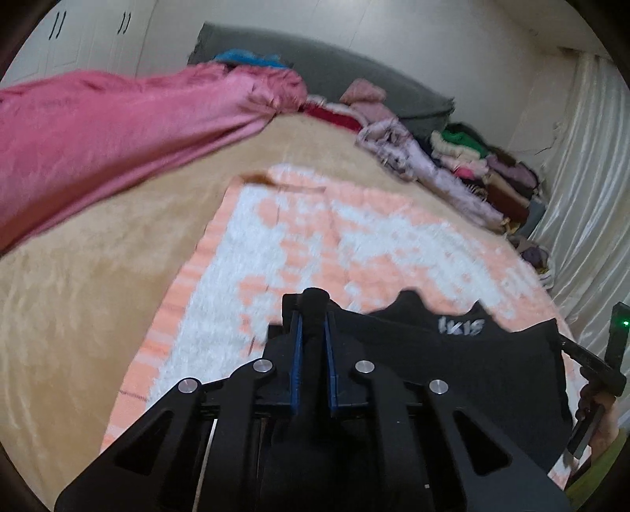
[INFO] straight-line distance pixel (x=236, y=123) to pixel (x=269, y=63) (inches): 48.2
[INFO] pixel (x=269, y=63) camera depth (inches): 47.8
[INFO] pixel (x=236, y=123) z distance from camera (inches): 19.6
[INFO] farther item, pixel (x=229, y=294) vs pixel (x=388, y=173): pixel (x=388, y=173)
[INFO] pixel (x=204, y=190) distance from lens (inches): 12.4
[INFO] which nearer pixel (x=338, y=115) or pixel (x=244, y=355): pixel (x=244, y=355)
